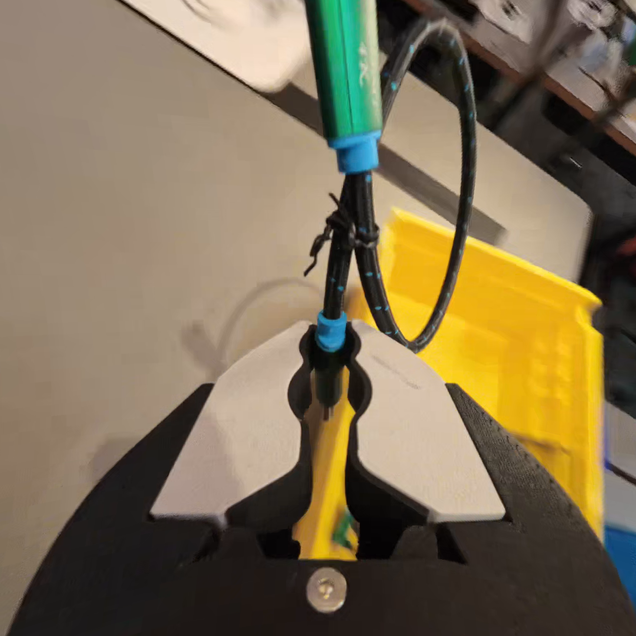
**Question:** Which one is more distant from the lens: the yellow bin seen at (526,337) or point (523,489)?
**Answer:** It's the yellow bin seen at (526,337).

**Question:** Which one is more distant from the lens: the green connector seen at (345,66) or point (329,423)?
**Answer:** It's point (329,423).

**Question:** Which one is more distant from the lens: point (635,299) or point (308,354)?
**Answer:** It's point (635,299).

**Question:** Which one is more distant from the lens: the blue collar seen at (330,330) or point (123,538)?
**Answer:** It's the blue collar seen at (330,330).

